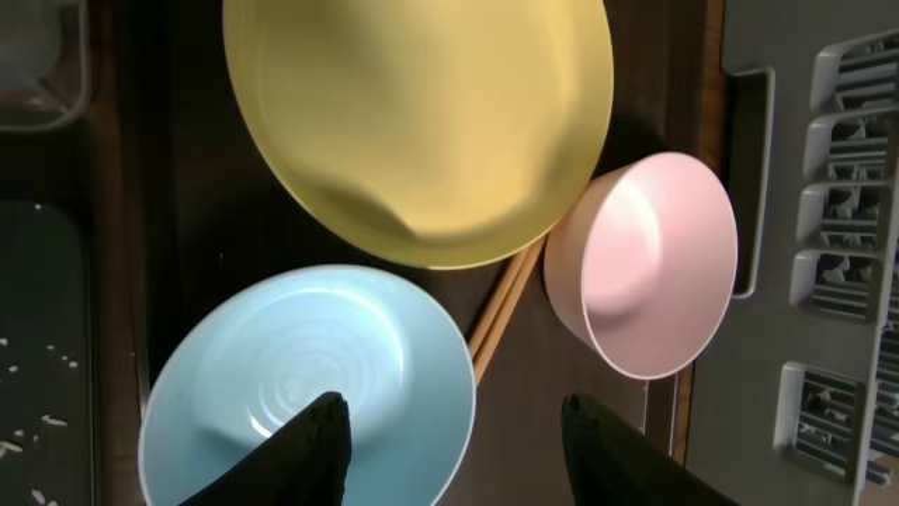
### how far is the light blue bowl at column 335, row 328 in front of gripper along the direction its pointing
(in centimeters) Just the number.
9.9

### how far is the yellow plate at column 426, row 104 in front of gripper along the direction its pointing
(in centimeters) Just the number.
15.3

### Distance and direction, both horizontal and vertical, from the gripper's aim to the yellow plate? (in centimeters)
1.2 left, 4.1 up

### Relative to where the hand is now, is the light blue bowl left or right?
left

